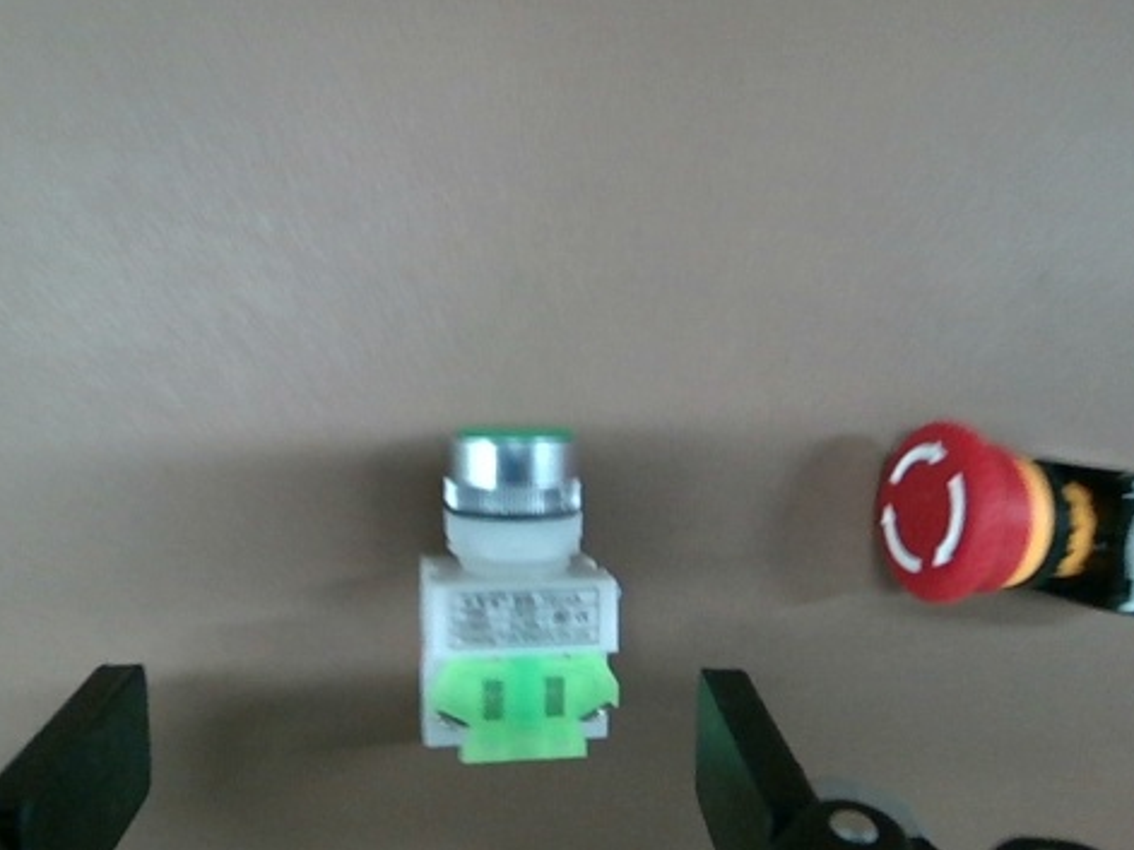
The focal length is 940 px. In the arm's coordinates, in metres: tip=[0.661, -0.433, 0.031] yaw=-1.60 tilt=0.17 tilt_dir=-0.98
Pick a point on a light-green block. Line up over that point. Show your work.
Light-green block: pixel (521, 612)
Going straight down, the gripper lands at: (423, 682)
Error right in the image ≈ 0.018 m
Error up in the image ≈ 0.012 m
Image right, in the arm's axes = (cos(yaw), sin(yaw)) = (cos(-1.60), sin(-1.60)) = (-0.029, -1.000)
Image up, in the arm's axes = (-sin(yaw), cos(yaw)) = (1.000, -0.029)
Move = error right · image right + error up · image up = 0.018 · (-0.029, -1.000) + 0.012 · (1.000, -0.029) = (0.011, -0.018) m
Target = tip + move = (0.661, -0.433) + (0.011, -0.018) = (0.672, -0.451) m
Length of the move = √(0.011² + (-0.018)²) = 0.021 m
Lined up already (within 0.02 m)? 0.021 ≥ 0.02, so no
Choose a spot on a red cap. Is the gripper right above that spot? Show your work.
Red cap: pixel (1019, 533)
Going straight down, the gripper lands at: (423, 682)
Error right in the image ≈ 0.119 m
Error up in the image ≈ 0.020 m
Image right, in the arm's axes = (cos(yaw), sin(yaw)) = (cos(-1.60), sin(-1.60)) = (-0.029, -1.000)
Image up, in the arm's axes = (-sin(yaw), cos(yaw)) = (1.000, -0.029)
Move = error right · image right + error up · image up = 0.119 · (-0.029, -1.000) + 0.020 · (1.000, -0.029) = (0.017, -0.120) m
Target = tip + move = (0.661, -0.433) + (0.017, -0.120) = (0.678, -0.553) m
Length of the move = √(0.017² + (-0.120)²) = 0.121 m
Lined up (within 0.02 m)? 0.121 ≥ 0.02, so no
